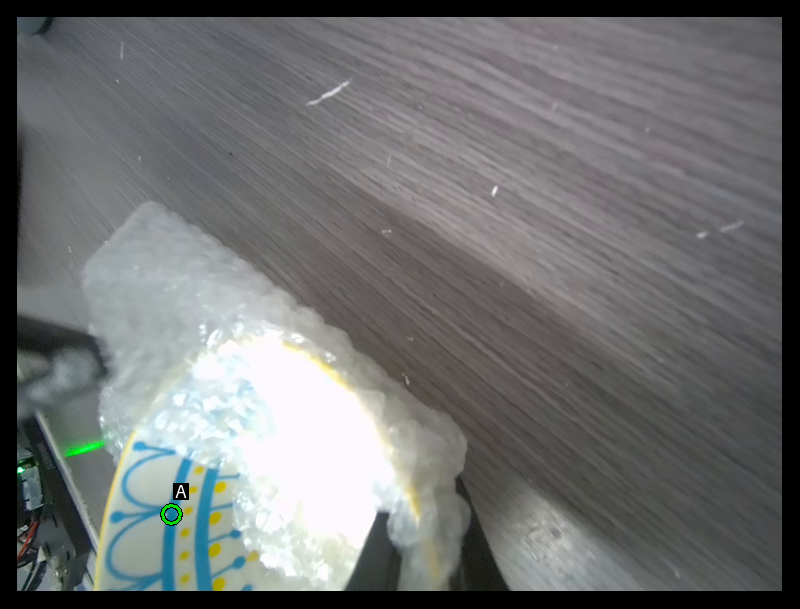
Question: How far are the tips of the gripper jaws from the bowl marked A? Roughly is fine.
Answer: 104 millimetres

